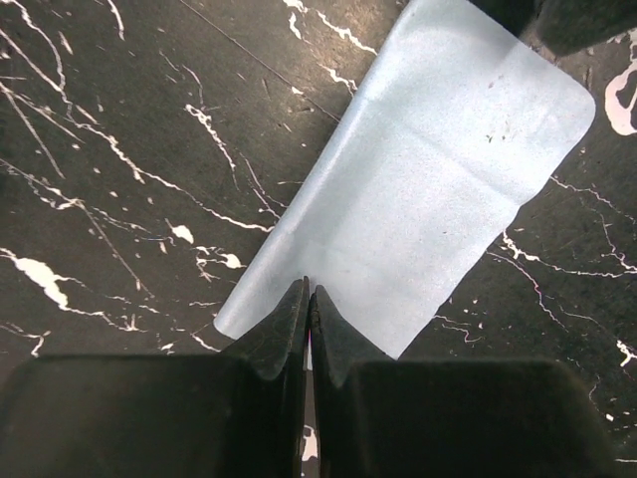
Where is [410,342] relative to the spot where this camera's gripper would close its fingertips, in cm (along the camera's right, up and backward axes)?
(4.3, -2.3, -1.2)

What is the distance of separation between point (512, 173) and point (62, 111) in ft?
0.54

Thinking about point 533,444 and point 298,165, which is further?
point 298,165

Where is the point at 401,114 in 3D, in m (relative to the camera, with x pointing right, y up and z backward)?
(0.031, 0.044, -0.134)

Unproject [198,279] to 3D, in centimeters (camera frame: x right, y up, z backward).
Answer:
(-4.6, -1.6, -16.0)

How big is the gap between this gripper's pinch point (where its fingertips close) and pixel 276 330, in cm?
5.4

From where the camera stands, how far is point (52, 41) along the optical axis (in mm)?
136

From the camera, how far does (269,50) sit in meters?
0.13

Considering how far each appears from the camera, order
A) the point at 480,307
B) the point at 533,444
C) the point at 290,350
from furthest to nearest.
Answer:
the point at 480,307 > the point at 290,350 > the point at 533,444

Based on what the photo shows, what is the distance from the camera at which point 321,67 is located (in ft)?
0.43

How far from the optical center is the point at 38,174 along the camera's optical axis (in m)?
0.15

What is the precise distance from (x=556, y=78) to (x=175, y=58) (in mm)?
128

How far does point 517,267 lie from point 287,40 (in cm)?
11.7

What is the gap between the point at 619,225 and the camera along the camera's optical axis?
0.14 metres

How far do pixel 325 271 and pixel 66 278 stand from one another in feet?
0.37

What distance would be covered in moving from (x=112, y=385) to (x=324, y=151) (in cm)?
11.8

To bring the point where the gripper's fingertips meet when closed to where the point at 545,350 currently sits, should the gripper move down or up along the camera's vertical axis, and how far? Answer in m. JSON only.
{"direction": "down", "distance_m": 0.025}

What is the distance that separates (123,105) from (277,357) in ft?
0.37

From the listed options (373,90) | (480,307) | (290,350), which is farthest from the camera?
(480,307)

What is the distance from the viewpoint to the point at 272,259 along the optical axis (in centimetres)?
15.3

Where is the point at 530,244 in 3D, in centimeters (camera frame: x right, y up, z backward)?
(8.2, -0.1, -14.5)

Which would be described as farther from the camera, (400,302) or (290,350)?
(400,302)

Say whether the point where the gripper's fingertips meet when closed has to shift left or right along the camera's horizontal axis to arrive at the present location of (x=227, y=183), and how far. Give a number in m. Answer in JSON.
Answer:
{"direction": "left", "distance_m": 0.030}

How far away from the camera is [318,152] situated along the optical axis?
14.1 centimetres

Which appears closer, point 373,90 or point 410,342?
point 373,90

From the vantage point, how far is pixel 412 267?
0.494 feet

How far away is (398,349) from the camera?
163mm
